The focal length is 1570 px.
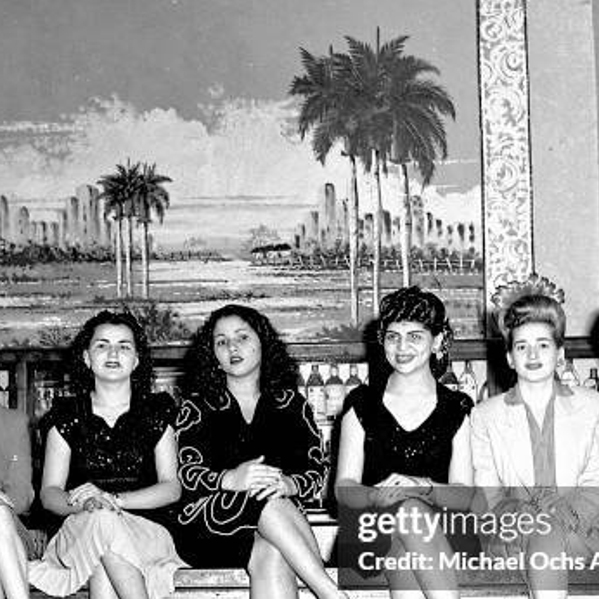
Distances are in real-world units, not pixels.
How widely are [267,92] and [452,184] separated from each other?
2.84 feet

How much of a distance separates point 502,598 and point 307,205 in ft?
8.69

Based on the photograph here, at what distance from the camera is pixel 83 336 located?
474cm

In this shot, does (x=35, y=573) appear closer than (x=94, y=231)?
Yes

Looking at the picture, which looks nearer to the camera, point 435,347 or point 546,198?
point 435,347

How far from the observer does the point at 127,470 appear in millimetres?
4574

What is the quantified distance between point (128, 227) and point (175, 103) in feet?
1.85

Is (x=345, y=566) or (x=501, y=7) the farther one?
(x=501, y=7)

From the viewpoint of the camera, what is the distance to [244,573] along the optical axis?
4.27m

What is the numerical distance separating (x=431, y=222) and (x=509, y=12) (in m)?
0.93

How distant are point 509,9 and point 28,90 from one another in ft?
6.71

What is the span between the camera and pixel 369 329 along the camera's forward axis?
633 cm

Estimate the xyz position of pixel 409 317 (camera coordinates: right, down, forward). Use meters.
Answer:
(0.32, 0.05, 4.53)

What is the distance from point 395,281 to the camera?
6492mm

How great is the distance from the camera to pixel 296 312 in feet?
21.2

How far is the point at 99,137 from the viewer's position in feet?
21.6

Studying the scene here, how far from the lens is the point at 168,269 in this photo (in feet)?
21.3

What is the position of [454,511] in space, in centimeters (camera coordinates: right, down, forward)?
(43, 58, 430)

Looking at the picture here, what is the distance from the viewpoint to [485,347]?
5.91 metres

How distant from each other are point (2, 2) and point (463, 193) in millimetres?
2112

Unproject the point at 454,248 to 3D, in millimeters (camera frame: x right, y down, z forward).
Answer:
(639, -210, 6506)
